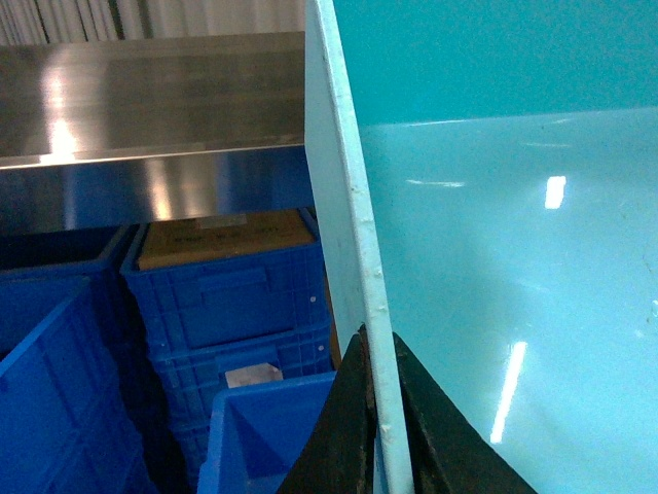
If you measured from the camera, how much farther would the surface at 182,237 be than the turquoise tub seen at 494,258? Round it. Write numbers in words.

fifty-seven centimetres

Is the surface at 50,30 in excess of 90 centimetres from the lens? Reply YES or NO.

YES

Depth to the surface at 499,164, please. Round it. Write numbers in words.

nineteen centimetres

Which sits further from the lens, the surface at 159,268 or the surface at 535,324?

the surface at 159,268

